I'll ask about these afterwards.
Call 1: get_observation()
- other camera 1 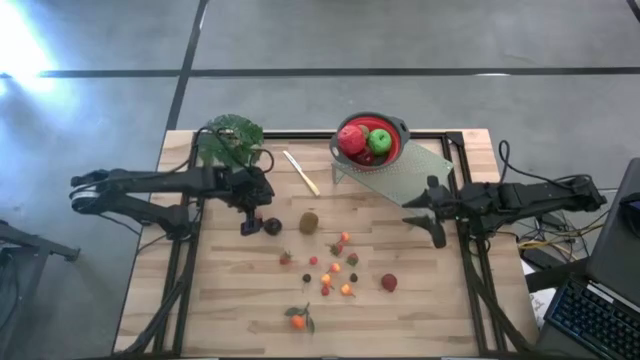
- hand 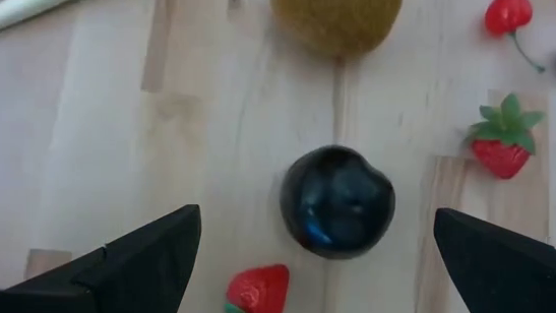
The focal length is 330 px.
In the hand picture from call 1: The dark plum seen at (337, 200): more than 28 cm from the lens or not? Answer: No
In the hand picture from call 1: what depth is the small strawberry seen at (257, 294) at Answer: 16.0 cm or so.
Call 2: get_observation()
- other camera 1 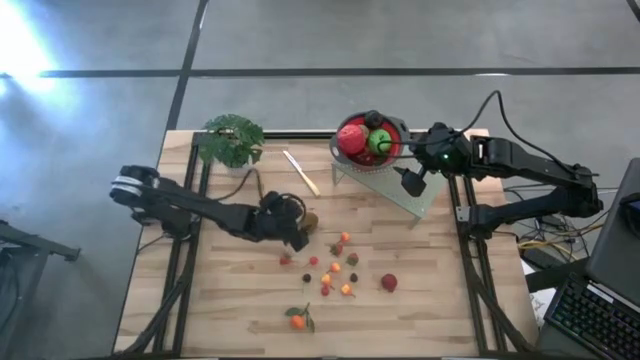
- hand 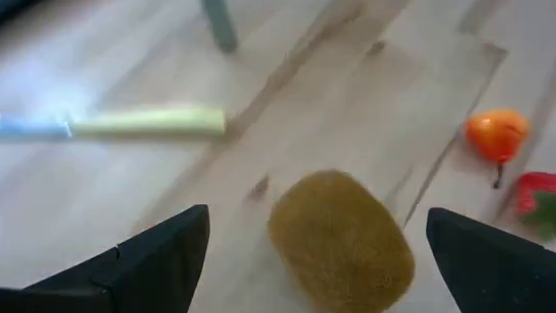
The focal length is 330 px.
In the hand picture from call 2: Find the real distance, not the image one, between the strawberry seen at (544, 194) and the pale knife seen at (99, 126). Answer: approx 27.0 cm
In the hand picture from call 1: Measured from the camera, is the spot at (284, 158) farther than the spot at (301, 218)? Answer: Yes
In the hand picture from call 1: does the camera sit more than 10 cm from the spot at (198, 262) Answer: Yes
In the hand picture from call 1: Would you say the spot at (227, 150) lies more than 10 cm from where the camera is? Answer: Yes
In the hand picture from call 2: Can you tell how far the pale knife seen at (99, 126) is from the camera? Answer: It's 22.7 cm away.
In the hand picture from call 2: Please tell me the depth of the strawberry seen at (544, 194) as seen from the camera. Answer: It's roughly 16.4 cm from the lens.
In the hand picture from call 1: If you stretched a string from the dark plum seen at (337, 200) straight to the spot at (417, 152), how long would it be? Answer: Straight line: 8.4 cm.
